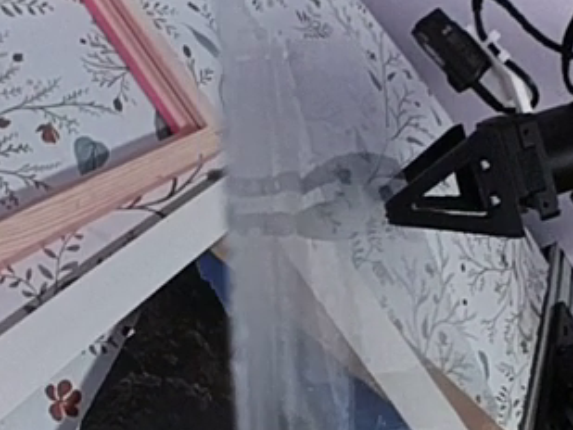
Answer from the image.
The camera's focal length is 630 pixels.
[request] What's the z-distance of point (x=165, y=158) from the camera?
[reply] 31.5 centimetres
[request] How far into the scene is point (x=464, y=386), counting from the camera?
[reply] 44.6 centimetres
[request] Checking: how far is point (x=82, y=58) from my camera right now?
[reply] 32.9 centimetres
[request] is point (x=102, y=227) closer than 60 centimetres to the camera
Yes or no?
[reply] yes
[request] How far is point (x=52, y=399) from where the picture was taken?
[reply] 23.3 centimetres
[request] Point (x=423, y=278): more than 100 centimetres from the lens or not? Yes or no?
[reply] no
